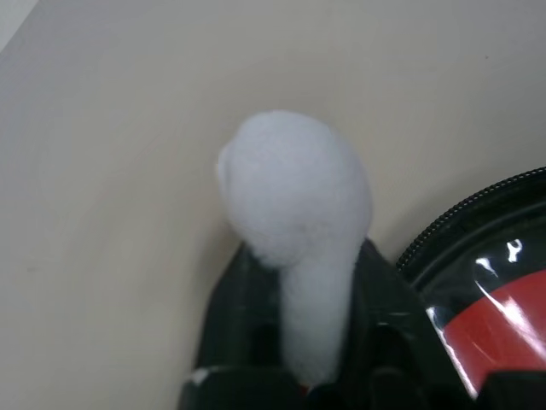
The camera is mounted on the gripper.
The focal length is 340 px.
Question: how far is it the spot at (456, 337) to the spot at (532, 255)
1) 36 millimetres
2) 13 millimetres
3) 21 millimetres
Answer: 1)

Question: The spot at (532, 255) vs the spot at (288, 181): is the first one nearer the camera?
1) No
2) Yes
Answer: 1)

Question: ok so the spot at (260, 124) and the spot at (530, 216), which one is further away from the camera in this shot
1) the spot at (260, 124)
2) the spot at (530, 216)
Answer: 2)

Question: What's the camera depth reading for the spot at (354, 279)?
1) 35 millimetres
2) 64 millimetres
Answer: 2)

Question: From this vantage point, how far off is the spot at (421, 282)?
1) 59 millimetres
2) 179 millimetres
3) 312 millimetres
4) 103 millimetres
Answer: 4)

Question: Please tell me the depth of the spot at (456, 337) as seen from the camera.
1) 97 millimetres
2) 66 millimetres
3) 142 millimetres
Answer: 1)

